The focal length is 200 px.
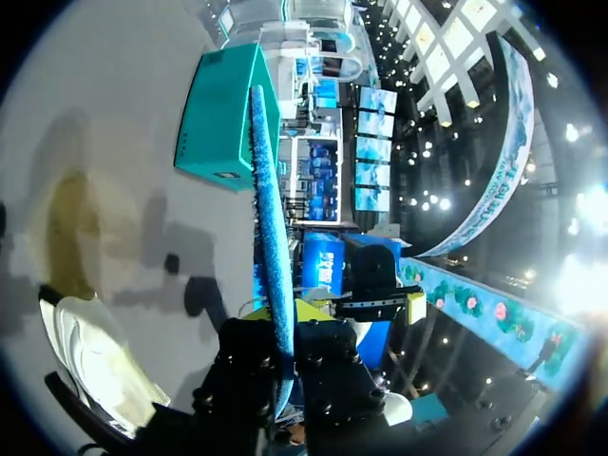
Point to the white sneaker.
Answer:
(90,356)

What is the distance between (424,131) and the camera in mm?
5121

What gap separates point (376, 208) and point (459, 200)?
3.092 meters

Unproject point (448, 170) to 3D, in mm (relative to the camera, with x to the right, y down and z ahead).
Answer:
(4185, -1580, 4250)

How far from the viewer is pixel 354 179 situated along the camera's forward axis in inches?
260.74

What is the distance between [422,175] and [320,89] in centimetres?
443.5

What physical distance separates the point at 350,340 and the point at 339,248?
244.7 centimetres

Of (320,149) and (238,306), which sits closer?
(238,306)

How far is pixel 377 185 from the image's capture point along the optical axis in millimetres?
6579

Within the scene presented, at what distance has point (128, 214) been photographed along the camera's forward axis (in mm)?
218

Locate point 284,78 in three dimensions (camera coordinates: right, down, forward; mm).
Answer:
(-345, -3889, 4188)

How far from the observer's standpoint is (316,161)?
6.599 meters

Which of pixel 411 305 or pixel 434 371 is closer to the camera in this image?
pixel 411 305

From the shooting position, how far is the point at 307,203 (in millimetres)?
6823

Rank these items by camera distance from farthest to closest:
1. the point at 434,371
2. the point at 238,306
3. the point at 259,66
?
the point at 434,371
the point at 238,306
the point at 259,66

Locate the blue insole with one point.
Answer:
(268, 218)

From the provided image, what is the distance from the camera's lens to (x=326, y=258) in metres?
2.456

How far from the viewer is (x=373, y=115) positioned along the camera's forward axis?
20.145ft

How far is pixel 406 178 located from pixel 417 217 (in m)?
1.535
